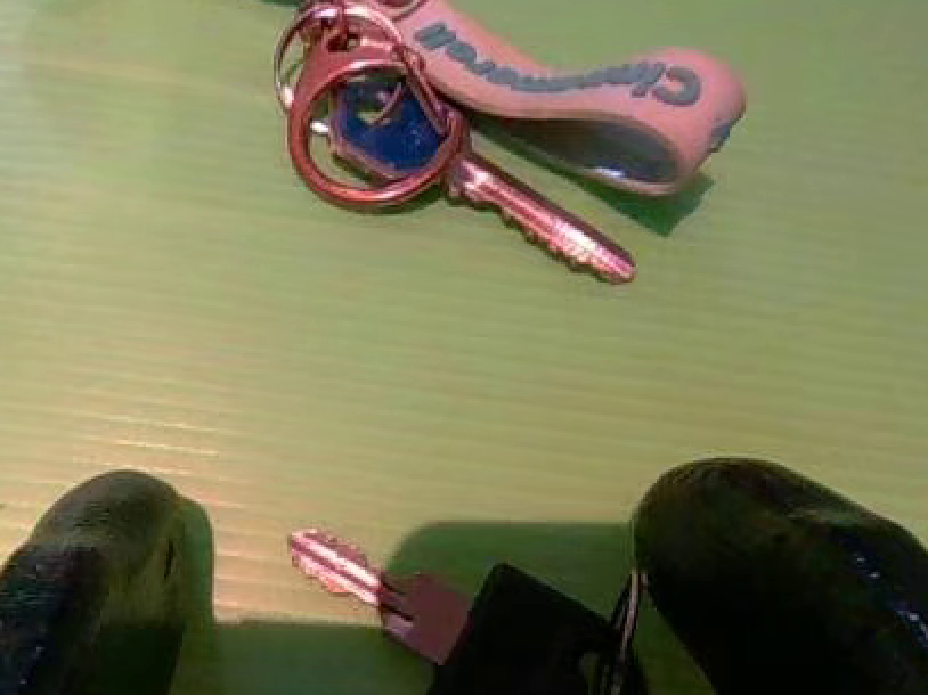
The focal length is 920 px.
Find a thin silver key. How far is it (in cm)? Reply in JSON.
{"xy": [418, 607], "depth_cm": 10.4}
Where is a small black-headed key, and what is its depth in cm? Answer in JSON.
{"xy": [509, 650], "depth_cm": 10.2}
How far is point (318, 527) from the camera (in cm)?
11.0
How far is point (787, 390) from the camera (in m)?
0.12
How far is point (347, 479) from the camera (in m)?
0.11
